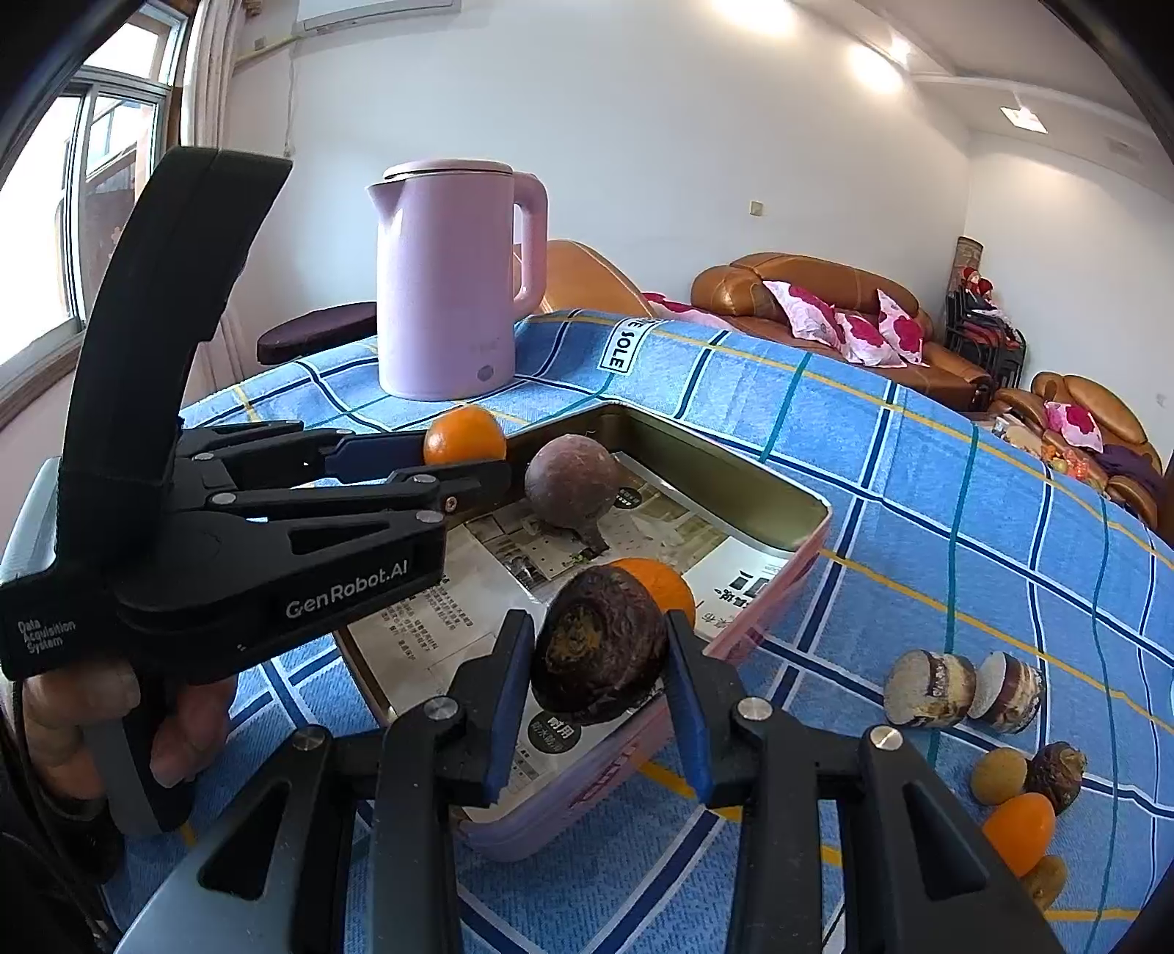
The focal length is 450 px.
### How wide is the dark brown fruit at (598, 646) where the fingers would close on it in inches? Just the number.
1.2

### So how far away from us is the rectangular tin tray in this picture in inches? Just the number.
9.1

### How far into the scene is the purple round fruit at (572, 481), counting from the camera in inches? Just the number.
8.3

